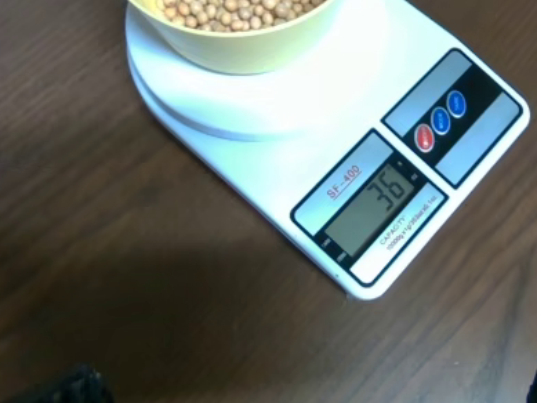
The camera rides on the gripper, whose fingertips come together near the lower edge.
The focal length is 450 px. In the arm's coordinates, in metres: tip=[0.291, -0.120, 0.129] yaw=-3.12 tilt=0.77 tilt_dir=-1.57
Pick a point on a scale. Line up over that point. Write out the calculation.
Scale: at (354, 138)
Spot straight below the gripper: (313, 385)
Error right in the image ≈ 0.019 m
Error up in the image ≈ 0.125 m
Image right, in the arm's axes = (cos(yaw), sin(yaw)) = (cos(-3.12), sin(-3.12)) = (-1.000, -0.022)
Image up, in the arm's axes = (-sin(yaw), cos(yaw)) = (0.022, -1.000)
Move = error right × image right + error up × image up = 0.019 × (-1.000, -0.022) + 0.125 × (0.022, -1.000) = (-0.016, -0.125) m
New position = tip + move = (0.291, -0.120) + (-0.016, -0.125) = (0.275, -0.245) m
Length of the move = √((-0.016)² + (-0.125)²) = 0.126 m
Lined up already (within 0.02 m)? 0.126 ≥ 0.02, so no
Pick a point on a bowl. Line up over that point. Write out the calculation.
Bowl: at (253, 53)
Spot straight below the gripper: (313, 385)
Error right in the image ≈ -0.032 m
Error up in the image ≈ 0.149 m
Image right, in the arm's axes = (cos(yaw), sin(yaw)) = (cos(-3.12), sin(-3.12)) = (-1.000, -0.022)
Image up, in the arm's axes = (-sin(yaw), cos(yaw)) = (0.022, -1.000)
Move = error right × image right + error up × image up = -0.032 × (-1.000, -0.022) + 0.149 × (0.022, -1.000) = (0.035, -0.148) m
New position = tip + move = (0.291, -0.120) + (0.035, -0.148) = (0.326, -0.268) m
Length of the move = √(0.035² + (-0.148)²) = 0.152 m
Lined up already (within 0.02 m)? 0.152 ≥ 0.02, so no
